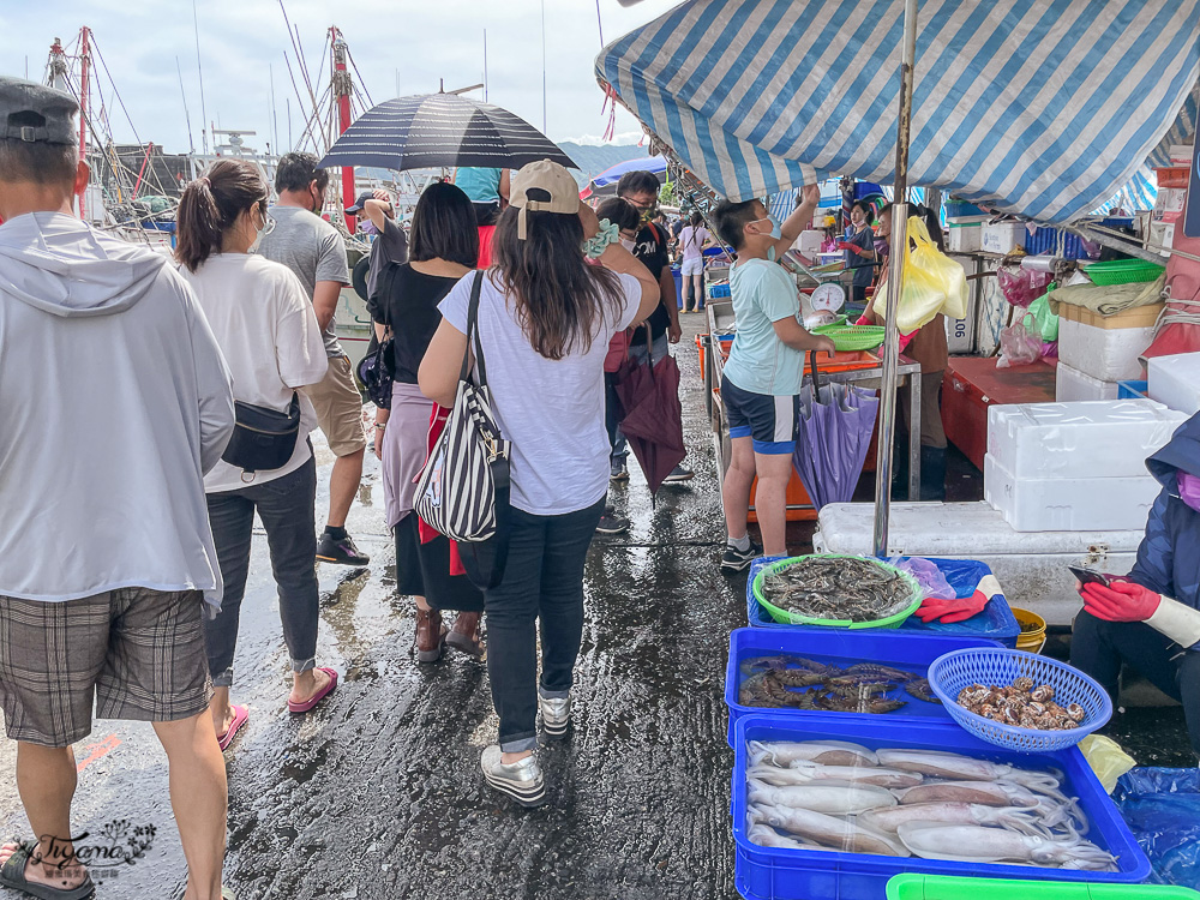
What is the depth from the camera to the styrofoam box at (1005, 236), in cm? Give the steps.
Edges: (980, 238), (1025, 238)
Actual span parallel to the image plane ~ 37.8 cm
Span in pixels = 1025 - 980 = 45 px
Focal length ~ 870 px
Depth = focal length * actual span / span in pixels = 870 * 37.8 / 45 = 730.8 cm
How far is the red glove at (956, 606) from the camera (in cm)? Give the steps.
Edges: (914, 613), (989, 599)
Actual span parallel to the image plane ~ 24.3 cm
Span in pixels = sqrt((989 - 914)**2 + (613 - 599)**2) = 76 px
Depth = focal length * actual span / span in pixels = 870 * 24.3 / 76 = 278.2 cm
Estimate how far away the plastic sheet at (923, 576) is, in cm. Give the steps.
Edges: (892, 560), (956, 597)
Actual span parallel to the image plane ~ 25.5 cm
Span in pixels = sqrt((956 - 892)**2 + (597 - 560)**2) = 74 px
Depth = focal length * actual span / span in pixels = 870 * 25.5 / 74 = 299.8 cm
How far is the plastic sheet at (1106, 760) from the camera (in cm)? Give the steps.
Edges: (1080, 740), (1112, 792)
Actual span parallel to the image plane ~ 16.3 cm
Span in pixels = sqrt((1112 - 1080)**2 + (792 - 740)**2) = 61 px
Depth = focal length * actual span / span in pixels = 870 * 16.3 / 61 = 232.5 cm
